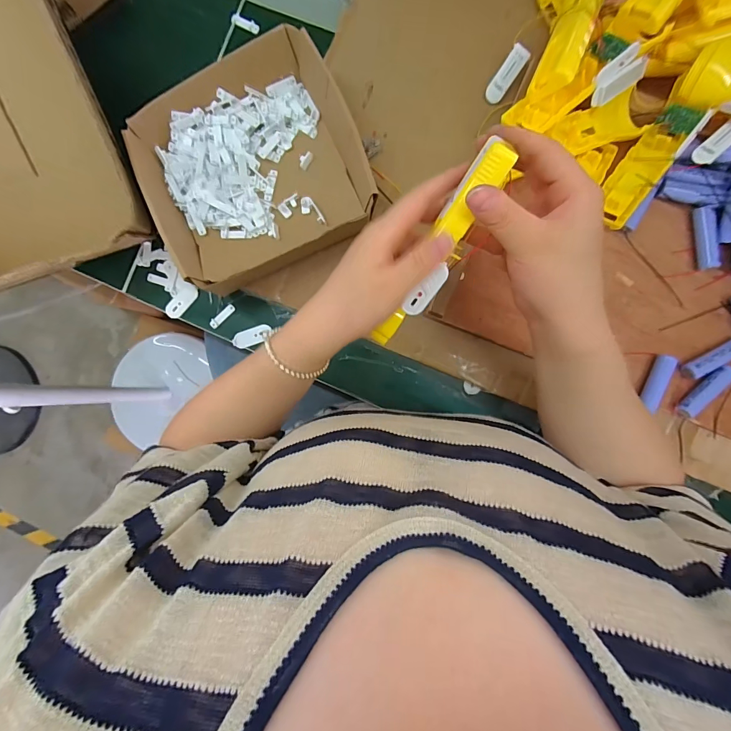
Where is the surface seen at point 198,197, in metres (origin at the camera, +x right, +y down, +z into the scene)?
(-0.197, -0.199, 0.441)

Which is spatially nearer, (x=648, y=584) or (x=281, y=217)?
(x=648, y=584)

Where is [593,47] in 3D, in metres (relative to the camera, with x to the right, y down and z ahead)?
(0.222, -0.309, 0.363)

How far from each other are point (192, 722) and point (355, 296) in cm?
23.0

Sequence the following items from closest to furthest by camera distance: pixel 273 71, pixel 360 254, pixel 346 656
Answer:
pixel 346 656, pixel 360 254, pixel 273 71

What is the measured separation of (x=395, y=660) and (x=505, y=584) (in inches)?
2.46

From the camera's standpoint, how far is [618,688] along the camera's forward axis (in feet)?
0.481

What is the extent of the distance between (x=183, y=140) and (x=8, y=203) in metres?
0.222

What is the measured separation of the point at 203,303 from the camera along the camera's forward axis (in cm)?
47.4

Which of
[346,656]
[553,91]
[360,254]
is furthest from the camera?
[553,91]

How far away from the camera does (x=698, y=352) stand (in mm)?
400

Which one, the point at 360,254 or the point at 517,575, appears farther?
the point at 360,254

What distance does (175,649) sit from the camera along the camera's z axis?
0.163 m

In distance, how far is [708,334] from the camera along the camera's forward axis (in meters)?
0.405

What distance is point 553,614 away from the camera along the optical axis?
0.552 feet

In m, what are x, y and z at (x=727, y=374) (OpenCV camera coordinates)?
(0.375, 0.009, 0.386)

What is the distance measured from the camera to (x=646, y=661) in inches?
6.10

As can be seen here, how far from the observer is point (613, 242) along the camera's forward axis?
40.9 cm

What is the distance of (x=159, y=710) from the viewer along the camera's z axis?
0.483 ft

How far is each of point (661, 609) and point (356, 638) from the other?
5.65 inches

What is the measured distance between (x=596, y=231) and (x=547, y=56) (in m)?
0.251

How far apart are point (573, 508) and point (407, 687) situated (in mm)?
137

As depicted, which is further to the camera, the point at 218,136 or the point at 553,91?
the point at 218,136
